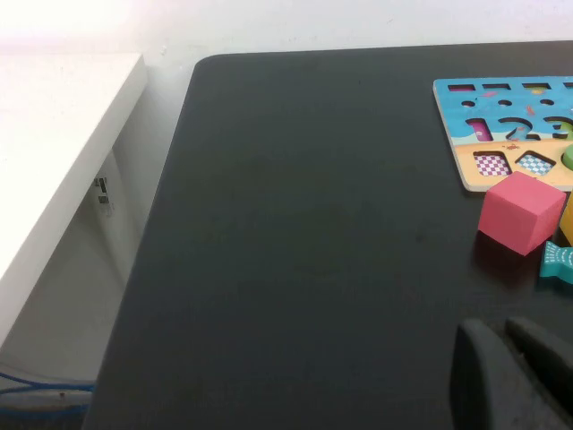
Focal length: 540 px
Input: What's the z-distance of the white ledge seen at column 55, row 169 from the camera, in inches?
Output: Roughly 18.3 inches.
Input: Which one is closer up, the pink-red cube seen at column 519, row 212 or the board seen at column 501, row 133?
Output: Pretty sure it's the pink-red cube.
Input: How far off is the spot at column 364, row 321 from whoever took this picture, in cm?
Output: The spot at column 364, row 321 sits about 33.2 centimetres away.
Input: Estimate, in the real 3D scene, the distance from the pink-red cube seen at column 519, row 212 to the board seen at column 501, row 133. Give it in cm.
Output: Just about 14.6 centimetres.
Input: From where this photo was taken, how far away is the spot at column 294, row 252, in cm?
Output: I'd say 38.1 centimetres.
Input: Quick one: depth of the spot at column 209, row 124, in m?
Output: Maybe 0.525 metres.
